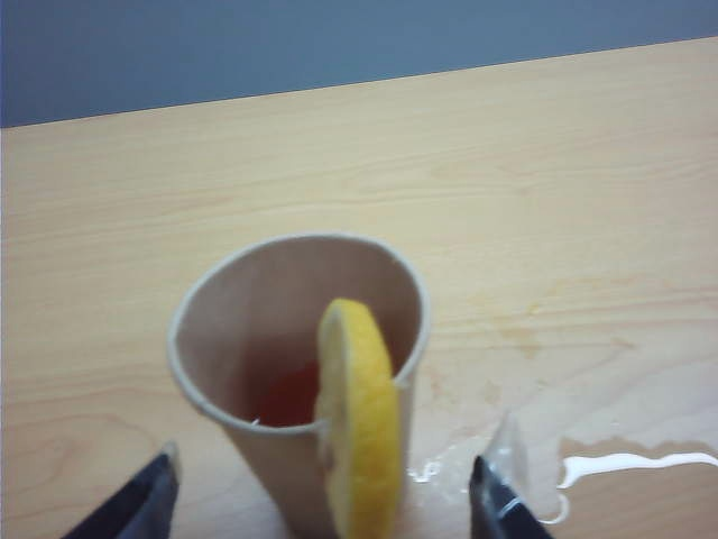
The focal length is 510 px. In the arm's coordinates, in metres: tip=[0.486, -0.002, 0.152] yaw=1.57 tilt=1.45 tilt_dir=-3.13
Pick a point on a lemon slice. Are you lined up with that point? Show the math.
Lemon slice: pixel (359, 421)
Going straight down, the gripper lands at: (319, 477)
Offset right in the image ~ 0.009 m
Offset up in the image ~ 0.000 m
Image right, in the arm's axes = (cos(yaw), sin(yaw)) = (cos(1.57), sin(1.57)) = (0.001, 1.000)
Image up, in the arm's axes = (-sin(yaw), cos(yaw)) = (-1.000, 0.001)
Move = offset right * image right + offset up * image up = 0.009 * (0.001, 1.000) + 0.000 * (-1.000, 0.001) = (0.000, 0.009) m
Target = tip + move = (0.486, -0.002) + (0.000, 0.009) = (0.486, 0.007) m
Length of the move = sqrt(0.000**2 + 0.009**2) = 0.009 m
Lined up (within 0.02 m)? 0.009 < 0.02, so yes
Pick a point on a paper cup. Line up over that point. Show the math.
Paper cup: pixel (241, 338)
Going straight down, the gripper lands at: (319, 477)
Offset right in the image ~ -0.038 m
Offset up in the image ~ 0.070 m
Image right, in the arm's axes = (cos(yaw), sin(yaw)) = (cos(1.57), sin(1.57)) = (0.001, 1.000)
Image up, in the arm's axes = (-sin(yaw), cos(yaw)) = (-1.000, 0.001)
Move = offset right * image right + offset up * image up = -0.038 * (0.001, 1.000) + 0.070 * (-1.000, 0.001) = (-0.070, -0.038) m
Target = tip + move = (0.486, -0.002) + (-0.070, -0.038) = (0.416, -0.040) m
Length of the move = sqrt((-0.070)**2 + (-0.038)**2) = 0.080 m
Lined up to begin with (within 0.02 m)? 0.080 >= 0.02, so no
